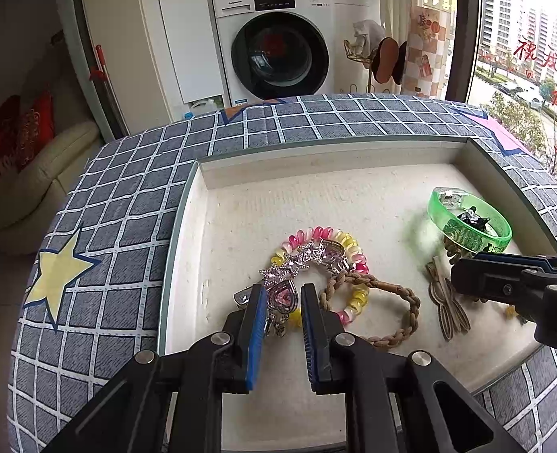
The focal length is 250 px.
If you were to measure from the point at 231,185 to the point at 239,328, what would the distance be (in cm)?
15.6

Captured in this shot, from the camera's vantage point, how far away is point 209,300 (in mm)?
152

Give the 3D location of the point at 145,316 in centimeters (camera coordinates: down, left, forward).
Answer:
(6.3, 9.4, 14.8)

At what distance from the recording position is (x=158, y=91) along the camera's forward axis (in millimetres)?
840

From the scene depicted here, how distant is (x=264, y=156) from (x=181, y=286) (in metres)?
0.13

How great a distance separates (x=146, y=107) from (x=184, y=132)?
77.6cm

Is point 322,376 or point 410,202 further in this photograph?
point 410,202

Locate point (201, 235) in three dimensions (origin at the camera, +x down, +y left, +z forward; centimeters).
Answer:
(0.7, 6.0, 18.7)

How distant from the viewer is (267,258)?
0.17m

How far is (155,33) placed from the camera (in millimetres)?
745

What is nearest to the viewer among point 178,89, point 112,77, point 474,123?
point 474,123

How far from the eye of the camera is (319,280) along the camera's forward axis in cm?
15.0

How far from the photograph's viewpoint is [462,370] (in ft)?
0.32

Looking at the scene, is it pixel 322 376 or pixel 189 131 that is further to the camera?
pixel 189 131

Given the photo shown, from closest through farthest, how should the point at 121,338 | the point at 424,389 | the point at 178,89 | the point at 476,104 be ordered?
the point at 424,389 < the point at 121,338 < the point at 476,104 < the point at 178,89

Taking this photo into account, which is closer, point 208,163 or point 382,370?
point 382,370

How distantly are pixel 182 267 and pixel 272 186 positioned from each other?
10.9 cm

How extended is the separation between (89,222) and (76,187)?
0.351ft

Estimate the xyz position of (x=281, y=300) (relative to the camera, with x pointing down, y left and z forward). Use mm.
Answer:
(42, -2, 138)

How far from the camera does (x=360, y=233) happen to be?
17.3 centimetres

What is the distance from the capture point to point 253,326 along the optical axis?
0.288ft

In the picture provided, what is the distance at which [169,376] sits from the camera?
0.06 metres

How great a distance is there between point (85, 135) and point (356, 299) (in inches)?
47.73
